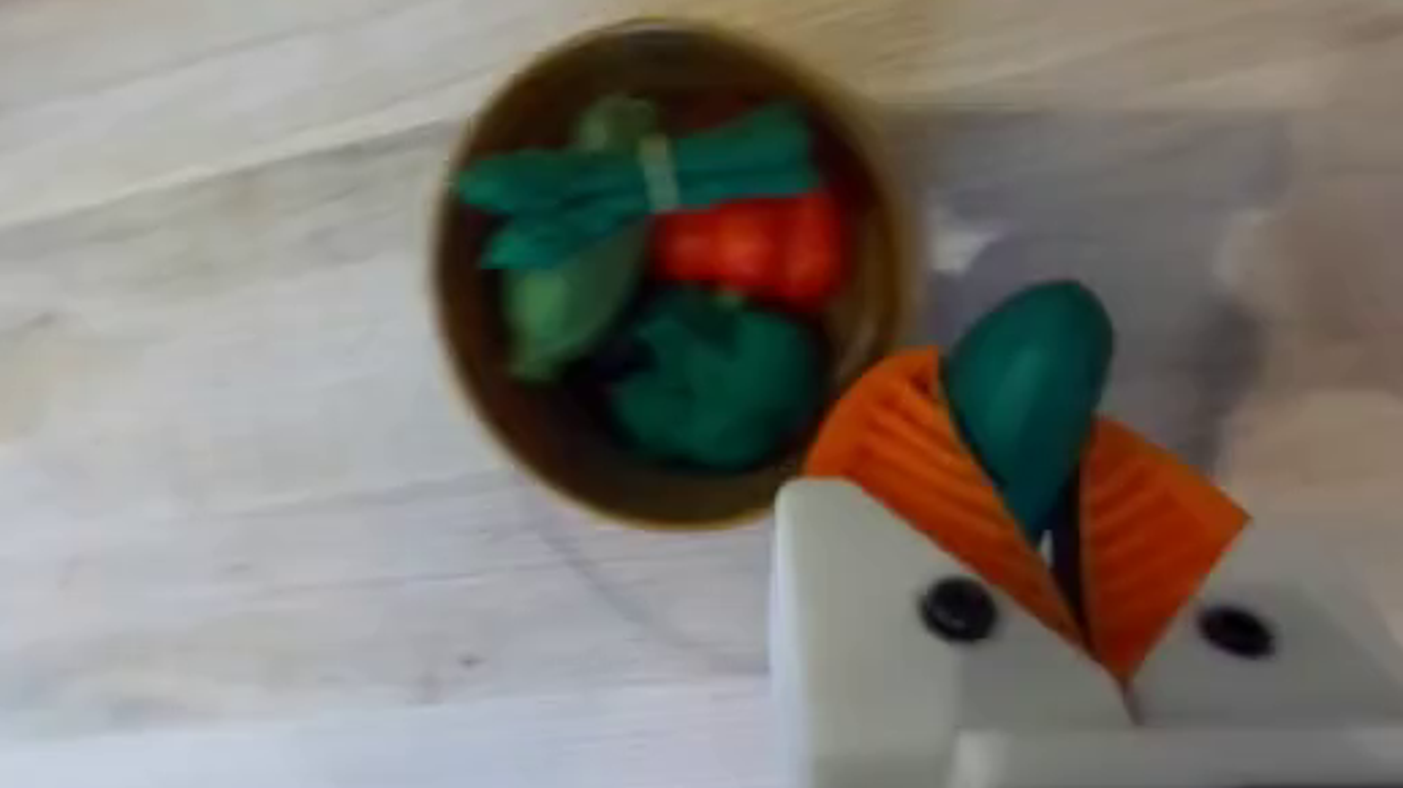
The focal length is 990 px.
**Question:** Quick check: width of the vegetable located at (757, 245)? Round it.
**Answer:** 1 in.

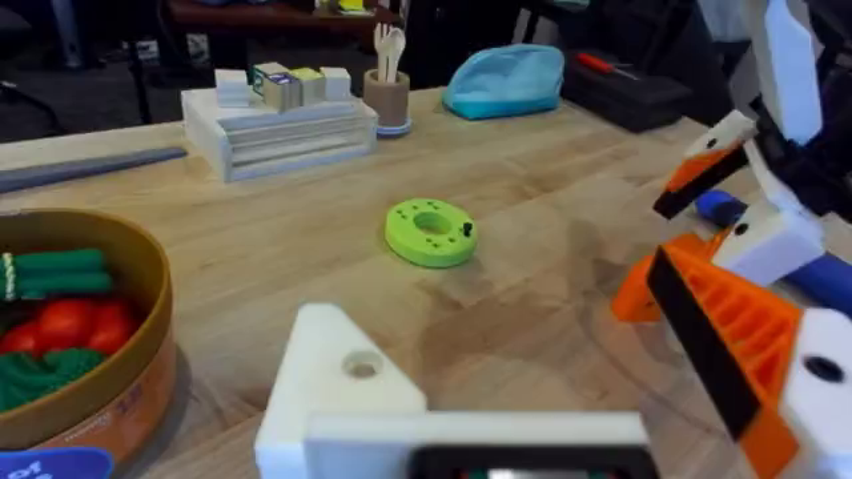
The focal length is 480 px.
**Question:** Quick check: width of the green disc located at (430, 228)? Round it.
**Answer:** 3 in.

